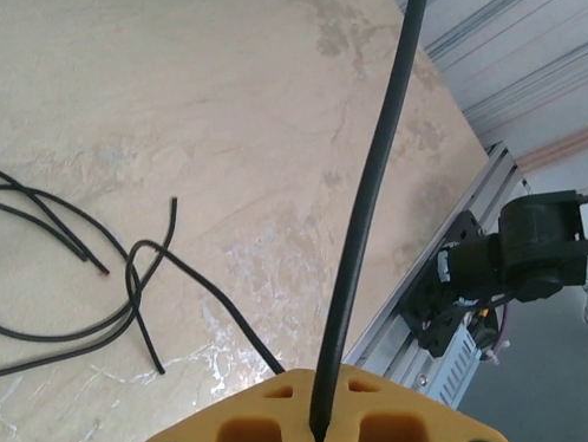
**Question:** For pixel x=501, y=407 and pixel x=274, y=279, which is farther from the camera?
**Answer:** pixel x=501, y=407

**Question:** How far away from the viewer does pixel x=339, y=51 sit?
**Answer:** ~51.4 cm

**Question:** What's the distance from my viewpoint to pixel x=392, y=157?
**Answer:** ~51.3 cm

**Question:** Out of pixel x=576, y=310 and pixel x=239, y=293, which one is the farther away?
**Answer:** pixel x=576, y=310

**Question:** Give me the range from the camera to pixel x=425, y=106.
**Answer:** ~59.5 cm

